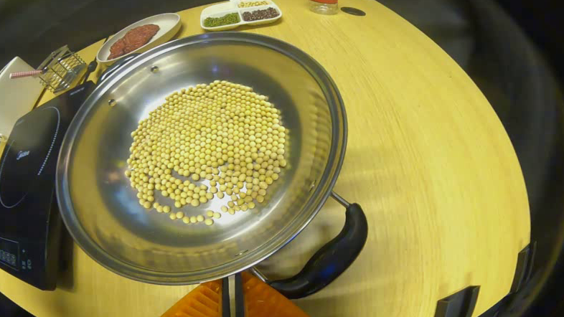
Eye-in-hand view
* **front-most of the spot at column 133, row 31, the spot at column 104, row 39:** the spot at column 133, row 31
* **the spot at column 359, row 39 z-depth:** 33.9 cm
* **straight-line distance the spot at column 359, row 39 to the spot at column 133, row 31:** 46.6 cm
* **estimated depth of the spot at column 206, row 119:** 21.4 cm
